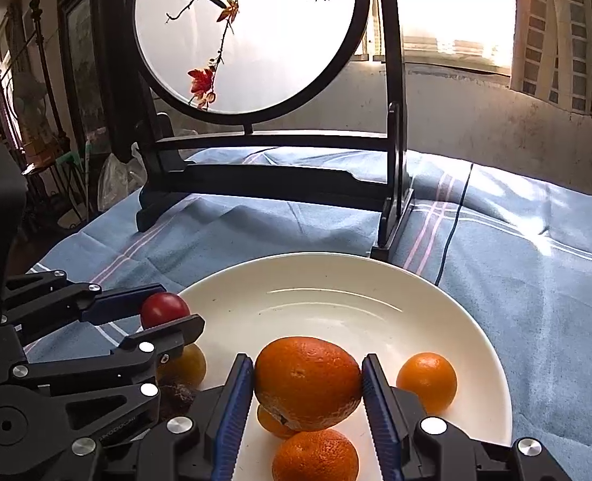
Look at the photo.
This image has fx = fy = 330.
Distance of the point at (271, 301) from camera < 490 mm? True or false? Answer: True
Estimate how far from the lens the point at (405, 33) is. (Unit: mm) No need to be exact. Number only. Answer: 806
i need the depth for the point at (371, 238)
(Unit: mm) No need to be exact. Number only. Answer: 348
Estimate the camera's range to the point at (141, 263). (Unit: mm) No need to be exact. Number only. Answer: 339
